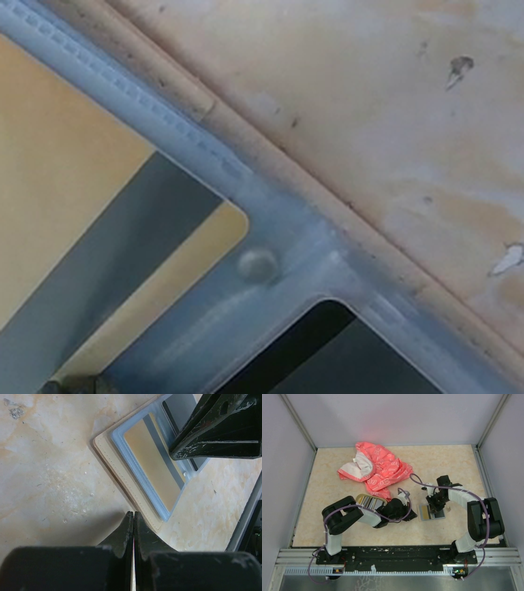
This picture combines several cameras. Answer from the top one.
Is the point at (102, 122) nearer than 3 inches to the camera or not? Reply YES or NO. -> NO
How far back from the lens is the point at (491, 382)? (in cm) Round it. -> roughly 13 centimetres
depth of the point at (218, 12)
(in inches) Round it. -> roughly 5 inches
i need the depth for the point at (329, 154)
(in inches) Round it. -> roughly 5 inches
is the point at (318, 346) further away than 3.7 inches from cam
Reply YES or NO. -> YES
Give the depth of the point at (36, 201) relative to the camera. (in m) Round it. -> roughly 0.12 metres
